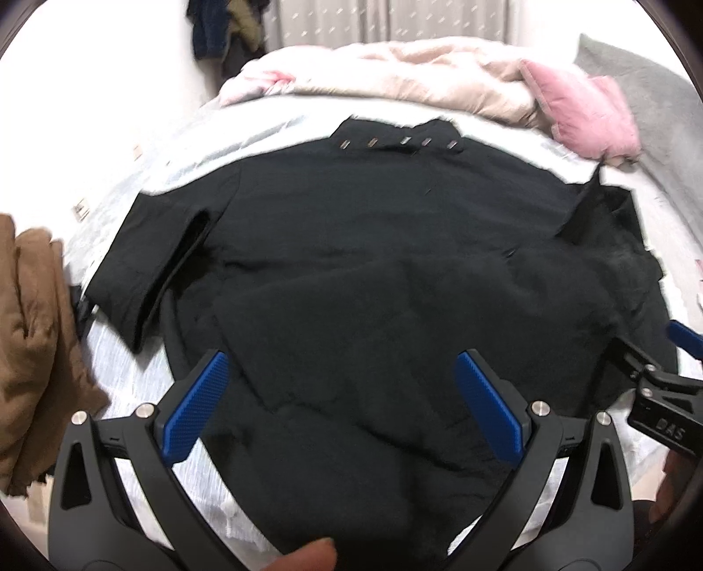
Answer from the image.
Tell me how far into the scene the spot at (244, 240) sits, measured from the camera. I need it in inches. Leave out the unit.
10.6

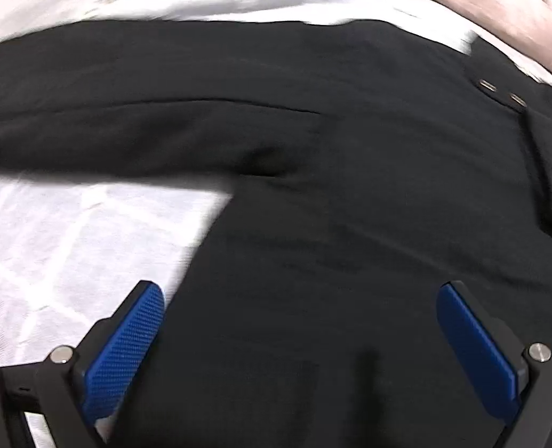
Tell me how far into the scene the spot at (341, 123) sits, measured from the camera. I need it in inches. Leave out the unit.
7.7

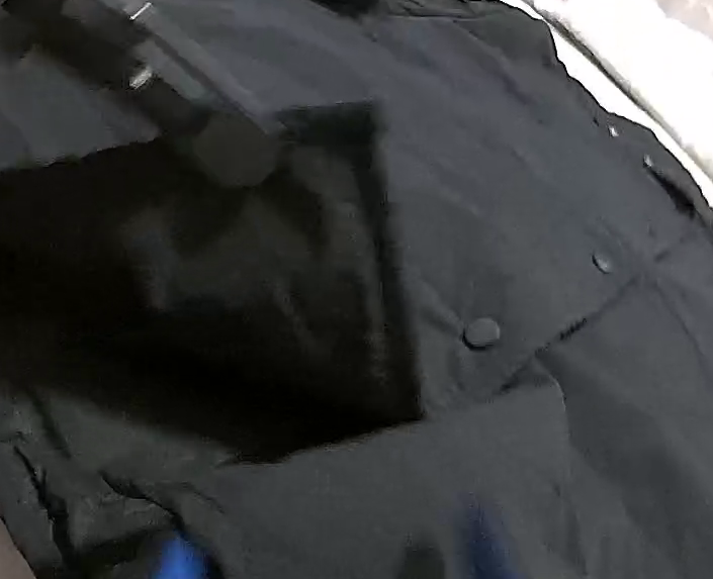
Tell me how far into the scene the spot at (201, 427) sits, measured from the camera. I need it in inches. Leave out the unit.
7.4

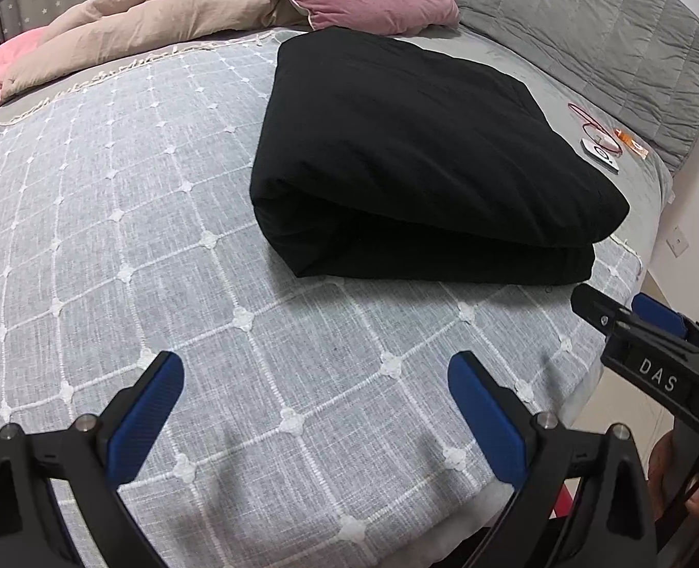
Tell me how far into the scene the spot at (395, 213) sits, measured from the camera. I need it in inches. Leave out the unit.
6.8

